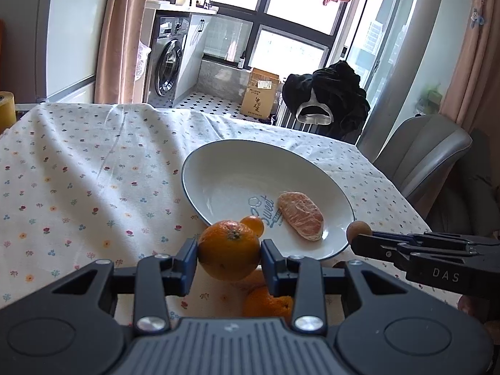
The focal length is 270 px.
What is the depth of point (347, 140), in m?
1.314
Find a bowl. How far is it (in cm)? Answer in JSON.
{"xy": [233, 171], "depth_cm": 34.9}
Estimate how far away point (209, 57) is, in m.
2.688
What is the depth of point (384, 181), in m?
0.491
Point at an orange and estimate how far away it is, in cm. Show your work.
Location: (229, 250)
Opposite edges: (224, 281), (233, 221)
Size in the image = √((233 - 224)² + (281 - 221)²) = 61 px
True size ≈ 3.4 cm
Distance = focal length × true size / size in the image = 270 × 3.4 / 61 = 15.0 cm
